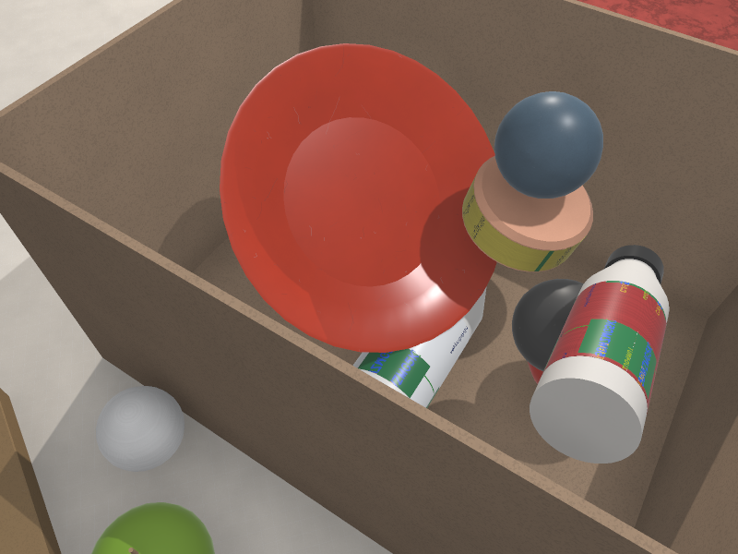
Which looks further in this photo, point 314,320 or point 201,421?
point 201,421

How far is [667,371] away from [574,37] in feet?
0.862

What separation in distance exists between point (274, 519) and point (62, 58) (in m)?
0.595

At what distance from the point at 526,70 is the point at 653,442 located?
0.934 feet

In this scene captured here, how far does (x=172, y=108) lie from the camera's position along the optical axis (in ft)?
1.354

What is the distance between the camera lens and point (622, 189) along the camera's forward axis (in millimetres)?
459

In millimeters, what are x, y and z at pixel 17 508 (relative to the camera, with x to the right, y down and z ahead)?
(-223, 147, 383)

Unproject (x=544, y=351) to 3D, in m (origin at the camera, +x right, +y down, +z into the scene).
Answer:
(0.097, 0.041, 0.334)

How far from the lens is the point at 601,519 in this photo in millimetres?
197

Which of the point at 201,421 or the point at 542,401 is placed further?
the point at 201,421

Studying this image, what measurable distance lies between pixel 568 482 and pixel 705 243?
0.205 meters

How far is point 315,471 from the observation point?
354mm

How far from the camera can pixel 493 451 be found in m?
0.209

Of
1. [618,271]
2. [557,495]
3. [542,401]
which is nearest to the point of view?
[557,495]

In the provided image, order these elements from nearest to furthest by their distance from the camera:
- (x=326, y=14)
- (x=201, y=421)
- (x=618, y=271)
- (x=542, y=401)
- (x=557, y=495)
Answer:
(x=557, y=495), (x=542, y=401), (x=618, y=271), (x=201, y=421), (x=326, y=14)

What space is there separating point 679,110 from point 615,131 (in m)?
0.045

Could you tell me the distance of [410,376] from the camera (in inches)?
15.88

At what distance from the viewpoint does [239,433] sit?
0.395 m

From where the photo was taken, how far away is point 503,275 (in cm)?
52.5

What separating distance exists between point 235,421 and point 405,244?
0.170 m

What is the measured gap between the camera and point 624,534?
0.194 metres

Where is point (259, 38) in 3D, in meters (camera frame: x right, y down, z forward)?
(-0.083, -0.182, 0.460)
